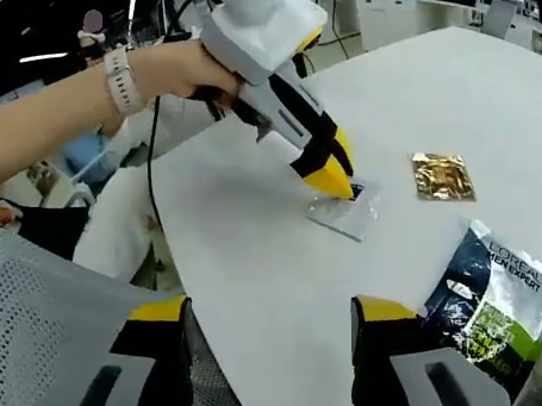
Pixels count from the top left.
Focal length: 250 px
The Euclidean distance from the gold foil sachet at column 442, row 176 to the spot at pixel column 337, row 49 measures 3221 mm.
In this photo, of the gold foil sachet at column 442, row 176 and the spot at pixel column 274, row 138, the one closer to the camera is the spot at pixel column 274, row 138.
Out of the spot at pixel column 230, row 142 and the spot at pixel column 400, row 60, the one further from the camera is the spot at pixel column 400, row 60.
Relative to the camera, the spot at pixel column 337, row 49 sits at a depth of 2705 mm.
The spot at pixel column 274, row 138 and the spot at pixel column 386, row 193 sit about 120 mm from each other.
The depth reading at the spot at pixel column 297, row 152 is 189 mm.
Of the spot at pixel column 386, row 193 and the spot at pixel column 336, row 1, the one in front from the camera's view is the spot at pixel column 386, row 193.
